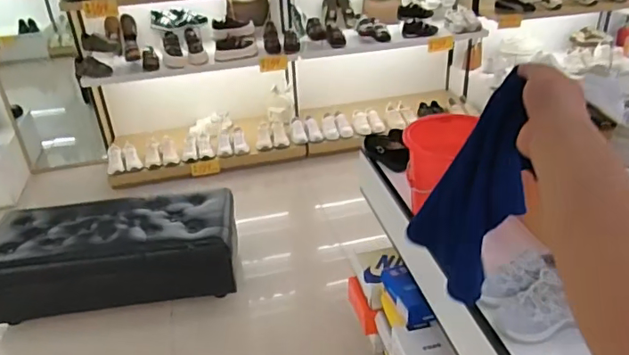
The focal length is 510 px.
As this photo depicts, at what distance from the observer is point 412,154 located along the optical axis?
145.6cm

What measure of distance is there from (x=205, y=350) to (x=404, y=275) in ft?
3.045

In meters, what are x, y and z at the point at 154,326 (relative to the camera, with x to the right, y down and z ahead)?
(-0.627, 0.585, 2.013)

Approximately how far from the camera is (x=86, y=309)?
2.072 m

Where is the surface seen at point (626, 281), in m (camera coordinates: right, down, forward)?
(0.187, 0.062, 0.307)

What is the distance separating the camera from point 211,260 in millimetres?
2065

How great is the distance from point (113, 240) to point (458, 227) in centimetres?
173.2

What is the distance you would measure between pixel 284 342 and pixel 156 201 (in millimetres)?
821

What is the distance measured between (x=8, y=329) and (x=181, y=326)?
2.286 ft

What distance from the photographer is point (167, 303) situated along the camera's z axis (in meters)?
2.093

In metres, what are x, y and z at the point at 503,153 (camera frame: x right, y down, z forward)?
(0.192, -0.024, 0.521)

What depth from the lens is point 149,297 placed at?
6.746 feet

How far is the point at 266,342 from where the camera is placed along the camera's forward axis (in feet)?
7.040

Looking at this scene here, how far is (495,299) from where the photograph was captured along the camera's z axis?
116.2 cm

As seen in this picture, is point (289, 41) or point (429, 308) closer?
point (429, 308)

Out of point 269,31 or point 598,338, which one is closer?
point 598,338

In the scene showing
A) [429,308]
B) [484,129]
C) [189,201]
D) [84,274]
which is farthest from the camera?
[189,201]

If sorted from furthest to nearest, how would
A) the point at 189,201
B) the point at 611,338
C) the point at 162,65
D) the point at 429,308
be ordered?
the point at 162,65
the point at 189,201
the point at 429,308
the point at 611,338

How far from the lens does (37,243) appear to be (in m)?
2.074

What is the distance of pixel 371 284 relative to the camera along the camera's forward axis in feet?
5.914

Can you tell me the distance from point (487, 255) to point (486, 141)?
735 millimetres

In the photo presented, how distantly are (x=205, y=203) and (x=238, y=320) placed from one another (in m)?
0.524
